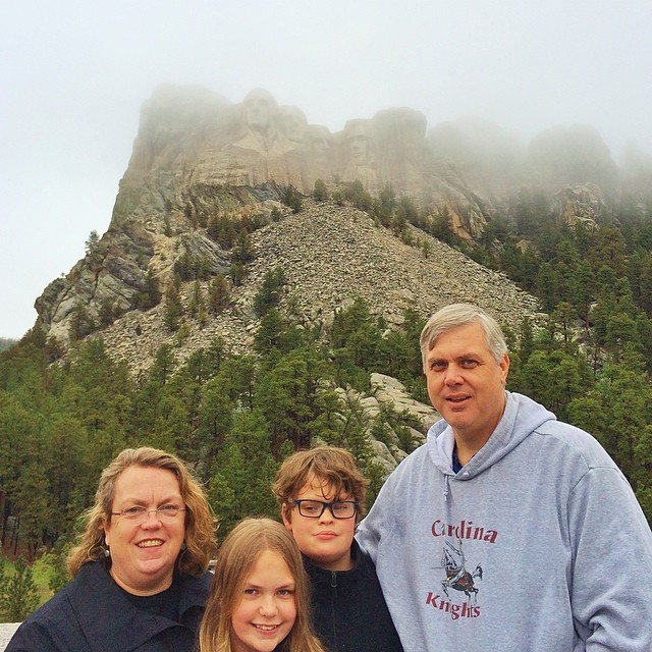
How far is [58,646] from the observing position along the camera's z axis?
272 cm

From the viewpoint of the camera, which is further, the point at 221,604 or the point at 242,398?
the point at 242,398

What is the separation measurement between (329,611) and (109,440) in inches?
989

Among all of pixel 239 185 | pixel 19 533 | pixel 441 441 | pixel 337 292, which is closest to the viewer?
pixel 441 441

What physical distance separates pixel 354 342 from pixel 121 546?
3566cm

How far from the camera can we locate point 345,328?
42031 mm

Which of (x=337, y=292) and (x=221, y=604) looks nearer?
(x=221, y=604)

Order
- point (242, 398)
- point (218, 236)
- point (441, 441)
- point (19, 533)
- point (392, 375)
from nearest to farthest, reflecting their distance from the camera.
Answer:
point (441, 441), point (19, 533), point (242, 398), point (392, 375), point (218, 236)

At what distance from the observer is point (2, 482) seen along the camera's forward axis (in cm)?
2812

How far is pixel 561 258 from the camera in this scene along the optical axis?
231 ft

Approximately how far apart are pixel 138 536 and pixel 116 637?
1.48 ft

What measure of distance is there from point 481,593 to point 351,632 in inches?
31.0

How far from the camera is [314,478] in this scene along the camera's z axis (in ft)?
10.9

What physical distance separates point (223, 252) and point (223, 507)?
1868 inches

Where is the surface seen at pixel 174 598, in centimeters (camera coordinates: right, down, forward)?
(-78, 141, 306)

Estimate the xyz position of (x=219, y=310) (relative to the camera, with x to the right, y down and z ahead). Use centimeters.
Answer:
(-975, -145, 5428)

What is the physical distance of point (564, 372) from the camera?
30.4 meters

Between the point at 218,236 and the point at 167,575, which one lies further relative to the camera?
the point at 218,236

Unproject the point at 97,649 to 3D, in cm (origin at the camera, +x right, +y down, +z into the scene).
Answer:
(-106, 150, 275)

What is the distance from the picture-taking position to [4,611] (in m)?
17.2

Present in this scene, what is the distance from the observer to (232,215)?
75.6m

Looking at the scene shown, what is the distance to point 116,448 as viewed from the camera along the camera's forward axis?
25438mm

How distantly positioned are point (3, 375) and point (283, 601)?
5050 cm
